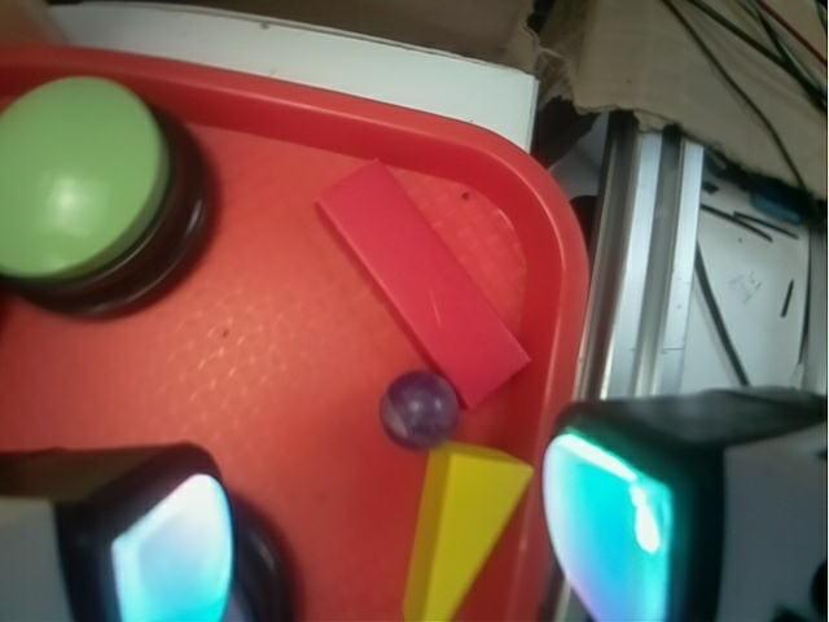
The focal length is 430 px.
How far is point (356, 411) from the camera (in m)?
0.155
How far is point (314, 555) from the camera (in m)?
0.146
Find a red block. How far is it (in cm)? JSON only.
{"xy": [421, 301], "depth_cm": 15.0}
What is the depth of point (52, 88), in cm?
13.3
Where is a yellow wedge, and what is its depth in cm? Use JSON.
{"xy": [460, 524], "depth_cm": 12.5}
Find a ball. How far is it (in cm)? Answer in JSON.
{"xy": [419, 410], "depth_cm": 13.5}
